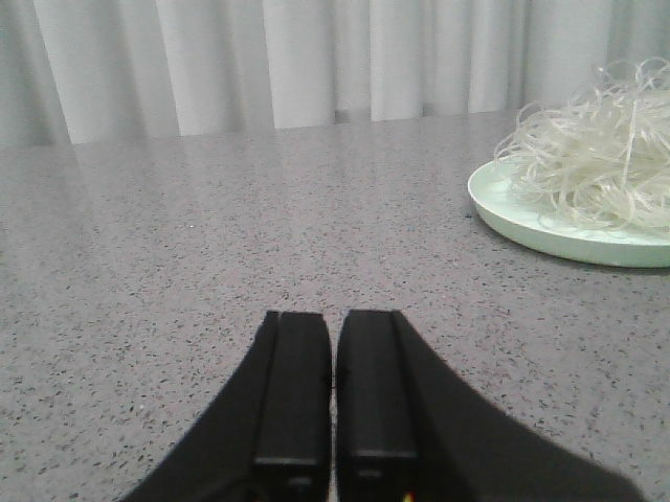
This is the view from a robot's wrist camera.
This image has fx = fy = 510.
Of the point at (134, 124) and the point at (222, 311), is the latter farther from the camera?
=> no
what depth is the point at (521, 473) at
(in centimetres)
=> around 6.1 cm
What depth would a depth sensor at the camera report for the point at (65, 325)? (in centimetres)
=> around 29.1 cm
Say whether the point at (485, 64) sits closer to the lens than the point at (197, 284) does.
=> no
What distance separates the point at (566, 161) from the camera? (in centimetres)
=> around 34.5 cm
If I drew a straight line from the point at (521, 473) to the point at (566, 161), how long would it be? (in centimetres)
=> around 32.1 cm
